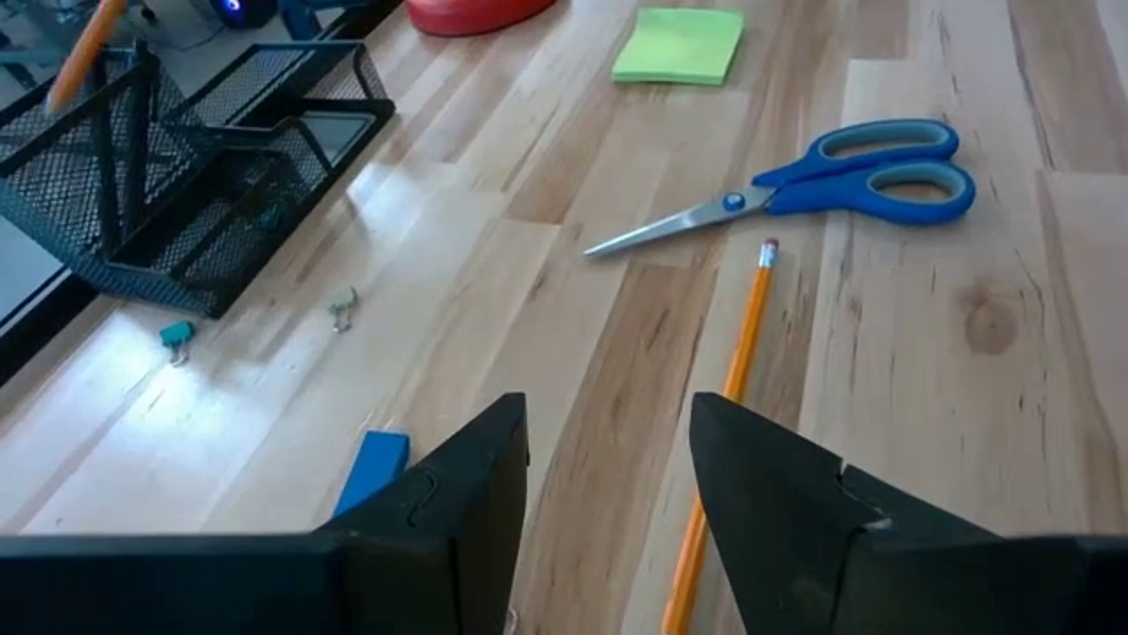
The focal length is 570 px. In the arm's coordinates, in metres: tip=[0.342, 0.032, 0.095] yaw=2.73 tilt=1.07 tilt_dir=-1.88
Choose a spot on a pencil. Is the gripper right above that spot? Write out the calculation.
Pencil: pixel (679, 605)
Spot straight below the gripper: (659, 589)
Gap right in the image ≈ 0.006 m
Gap up in the image ≈ -0.005 m
Image right, in the arm's axes = (cos(yaw), sin(yaw)) = (cos(2.73), sin(2.73)) = (-0.916, 0.400)
Image up, in the arm's axes = (-sin(yaw), cos(yaw)) = (-0.400, -0.916)
Move = gap right * image right + gap up * image up = 0.006 * (-0.916, 0.400) + (-0.005) * (-0.400, -0.916) = (-0.003, 0.007) m
Target = tip + move = (0.342, 0.032) + (-0.003, 0.007) = (0.339, 0.039) m
Length of the move = sqrt((-0.003)^2 + 0.007^2) = 0.008 m
Lined up (within 0.02 m)? 0.008 < 0.02, so yes
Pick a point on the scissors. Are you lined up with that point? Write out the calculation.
Scissors: pixel (832, 182)
Spot straight below the gripper: (659, 589)
Gap right in the image ≈ 0.104 m
Gap up in the image ≈ 0.177 m
Image right, in the arm's axes = (cos(yaw), sin(yaw)) = (cos(2.73), sin(2.73)) = (-0.916, 0.400)
Image up, in the arm's axes = (-sin(yaw), cos(yaw)) = (-0.400, -0.916)
Move = gap right * image right + gap up * image up = 0.104 * (-0.916, 0.400) + 0.177 * (-0.400, -0.916) = (-0.166, -0.121) m
Target = tip + move = (0.342, 0.032) + (-0.166, -0.121) = (0.176, -0.089) m
Length of the move = sqrt((-0.166)^2 + (-0.121)^2) = 0.205 m
Lined up (within 0.02 m)? 0.205 >= 0.02, so no
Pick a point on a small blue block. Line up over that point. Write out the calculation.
Small blue block: pixel (385, 447)
Spot straight below the gripper: (659, 589)
Gap right in the image ≈ -0.109 m
Gap up in the image ≈ 0.062 m
Image right, in the arm's axes = (cos(yaw), sin(yaw)) = (cos(2.73), sin(2.73)) = (-0.916, 0.400)
Image up, in the arm's axes = (-sin(yaw), cos(yaw)) = (-0.400, -0.916)
Move = gap right * image right + gap up * image up = -0.109 * (-0.916, 0.400) + 0.062 * (-0.400, -0.916) = (0.075, -0.100) m
Target = tip + move = (0.342, 0.032) + (0.075, -0.100) = (0.417, -0.068) m
Length of the move = sqrt(0.075^2 + (-0.100)^2) = 0.125 m
Lined up already (within 0.02 m)? 0.125 >= 0.02, so no
